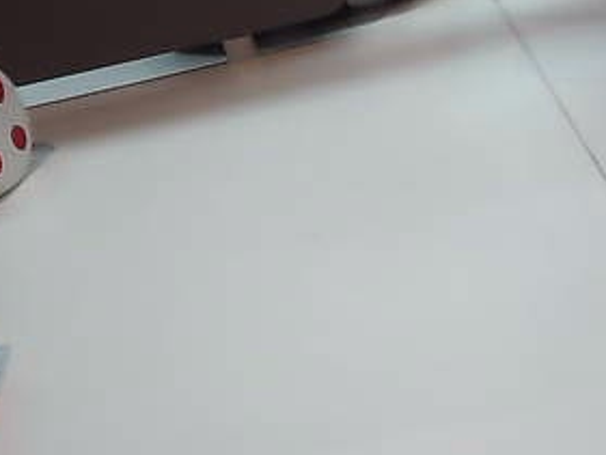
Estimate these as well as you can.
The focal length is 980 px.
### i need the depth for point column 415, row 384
36.7 cm

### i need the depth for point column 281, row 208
52.9 cm

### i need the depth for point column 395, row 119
60.0 cm

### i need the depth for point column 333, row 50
74.4 cm

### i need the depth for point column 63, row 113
76.7 cm

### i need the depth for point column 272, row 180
56.3 cm

